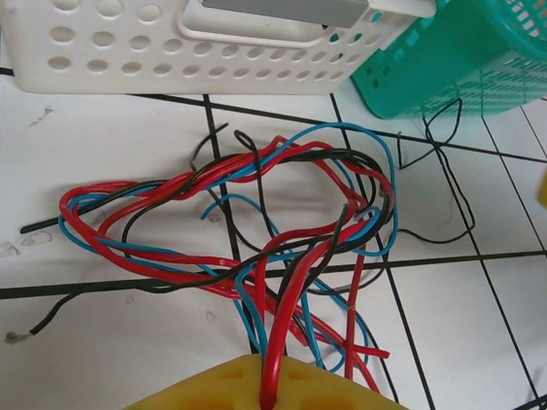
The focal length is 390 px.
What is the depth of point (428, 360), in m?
0.22
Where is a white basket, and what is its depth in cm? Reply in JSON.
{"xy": [69, 46], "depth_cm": 14.8}
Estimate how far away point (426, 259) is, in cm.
25.1
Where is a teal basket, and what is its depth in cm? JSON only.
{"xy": [496, 53], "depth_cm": 19.3}
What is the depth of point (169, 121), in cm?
19.8
